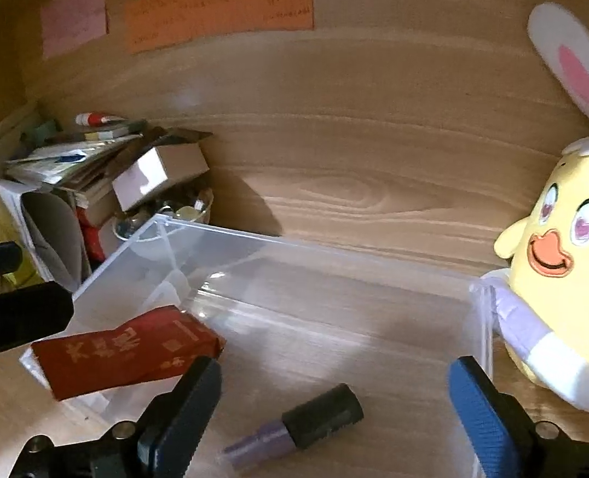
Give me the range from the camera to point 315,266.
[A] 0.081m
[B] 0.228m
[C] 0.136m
[B] 0.228m
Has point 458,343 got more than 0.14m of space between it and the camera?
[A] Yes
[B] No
[A] Yes
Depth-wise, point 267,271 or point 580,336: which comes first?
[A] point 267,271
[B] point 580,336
[B] point 580,336
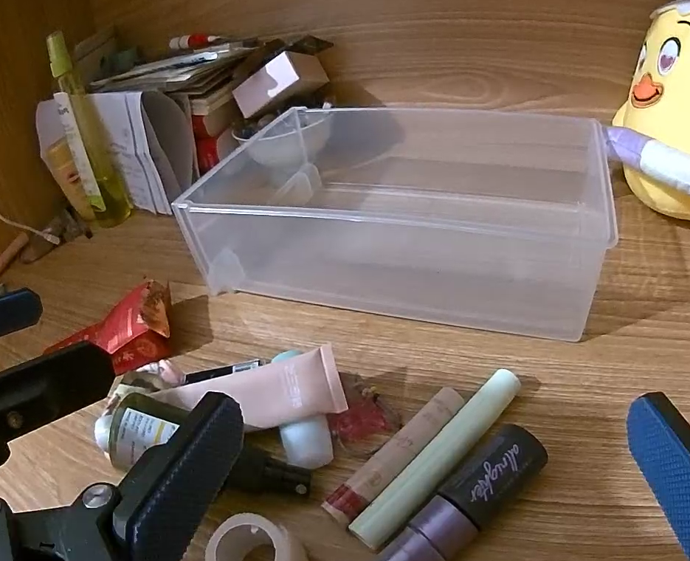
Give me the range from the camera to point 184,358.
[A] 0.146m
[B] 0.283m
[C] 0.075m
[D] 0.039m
[B] 0.283m
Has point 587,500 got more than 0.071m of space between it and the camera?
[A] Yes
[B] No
[A] Yes
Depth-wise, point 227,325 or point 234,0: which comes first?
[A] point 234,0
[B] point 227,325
[B] point 227,325
